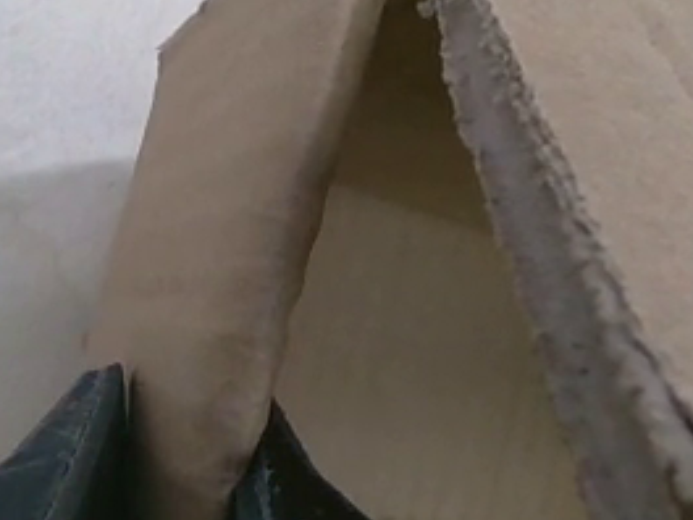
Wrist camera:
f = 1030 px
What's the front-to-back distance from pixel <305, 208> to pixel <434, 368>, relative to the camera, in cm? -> 18.3 centimetres.
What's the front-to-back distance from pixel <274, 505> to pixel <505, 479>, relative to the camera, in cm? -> 21.1 centimetres.
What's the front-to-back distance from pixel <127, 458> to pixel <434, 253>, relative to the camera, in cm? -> 17.3 centimetres.
